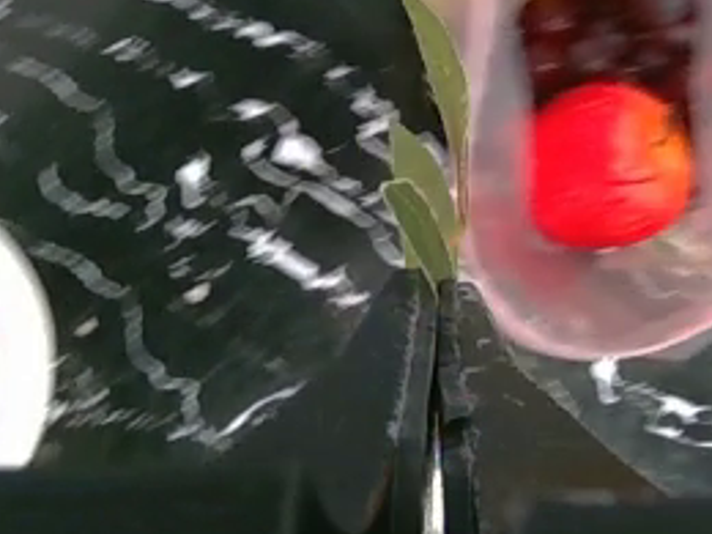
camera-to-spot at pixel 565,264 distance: 429 mm
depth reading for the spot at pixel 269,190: 499 mm
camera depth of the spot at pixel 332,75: 515 mm
